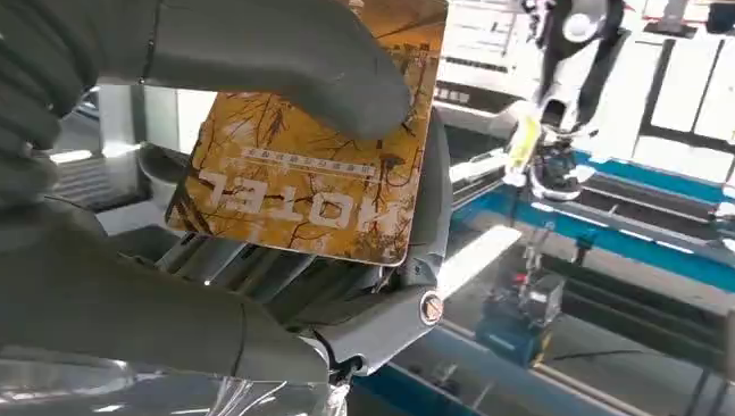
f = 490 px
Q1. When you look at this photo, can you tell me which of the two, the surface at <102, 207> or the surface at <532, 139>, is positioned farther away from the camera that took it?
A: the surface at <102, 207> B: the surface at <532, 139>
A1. A

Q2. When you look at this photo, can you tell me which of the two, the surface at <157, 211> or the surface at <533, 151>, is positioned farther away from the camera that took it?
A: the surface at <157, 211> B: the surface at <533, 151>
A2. A

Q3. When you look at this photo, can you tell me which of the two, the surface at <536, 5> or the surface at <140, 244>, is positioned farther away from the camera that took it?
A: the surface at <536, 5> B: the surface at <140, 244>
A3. A

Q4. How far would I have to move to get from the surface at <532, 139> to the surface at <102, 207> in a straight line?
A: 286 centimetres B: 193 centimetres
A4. A

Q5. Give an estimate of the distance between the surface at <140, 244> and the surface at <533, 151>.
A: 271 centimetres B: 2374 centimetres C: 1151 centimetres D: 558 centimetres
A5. A

